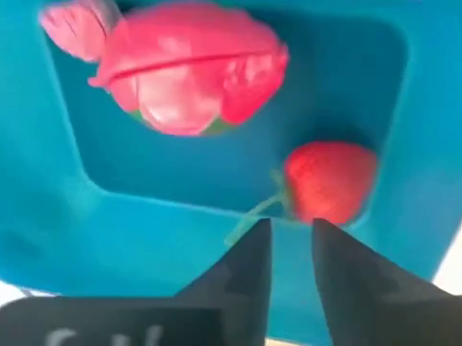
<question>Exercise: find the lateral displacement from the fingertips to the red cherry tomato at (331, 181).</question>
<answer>18 millimeters to the right</answer>
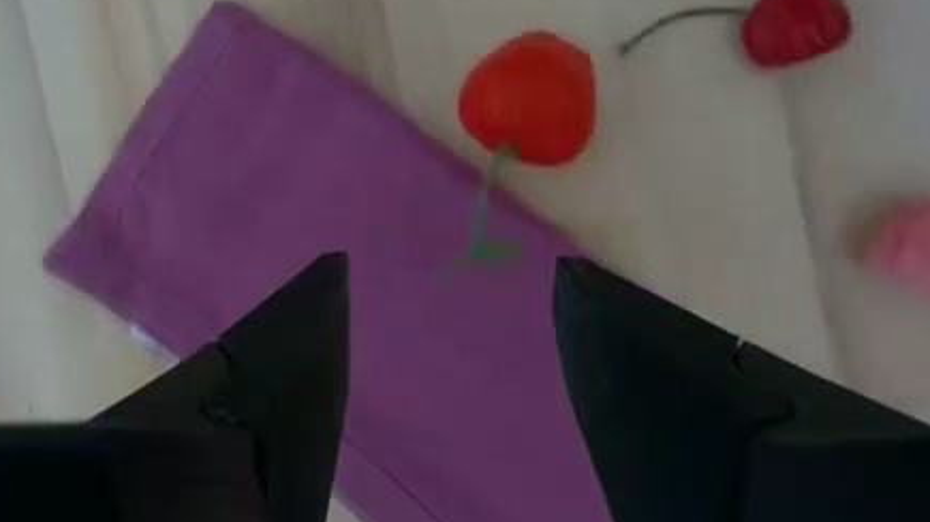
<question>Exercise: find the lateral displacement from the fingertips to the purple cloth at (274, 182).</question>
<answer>50 millimeters to the left</answer>
